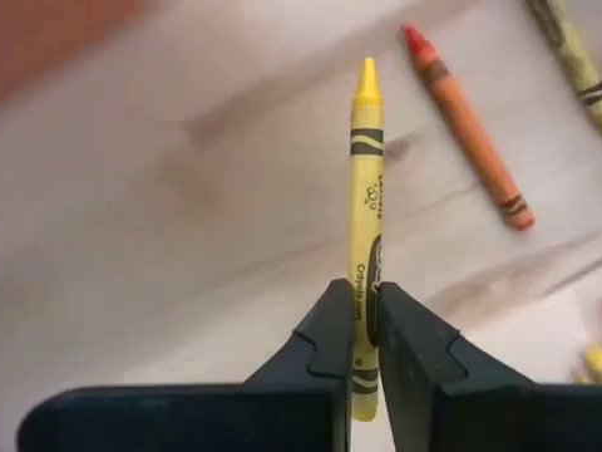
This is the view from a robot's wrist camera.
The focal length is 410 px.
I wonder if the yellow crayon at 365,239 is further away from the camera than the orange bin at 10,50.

No

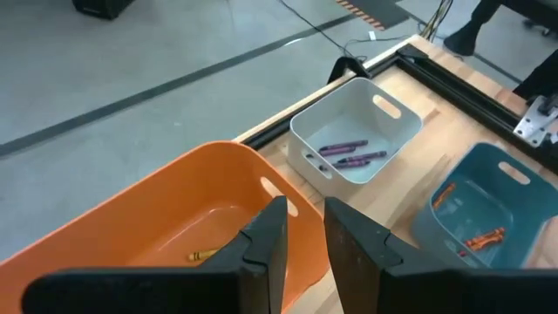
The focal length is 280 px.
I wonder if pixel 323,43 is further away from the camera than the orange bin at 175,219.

Yes

